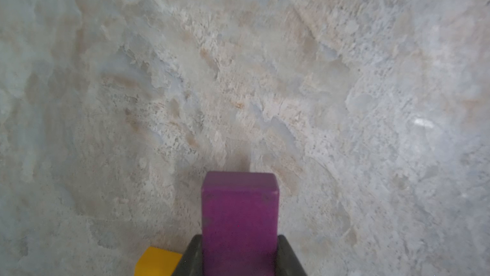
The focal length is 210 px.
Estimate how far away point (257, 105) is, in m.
0.10
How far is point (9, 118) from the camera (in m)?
0.12
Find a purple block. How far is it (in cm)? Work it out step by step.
Pixel: (238, 195)
Edge pixels: (202, 237), (276, 237)
Apparent size = 276 - 202 = 74 px
Actual size ≈ 2.7 cm
Depth = focal length · actual size / apparent size = 210 · 2.7 / 74 = 7.7 cm
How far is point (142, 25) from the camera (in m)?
0.10
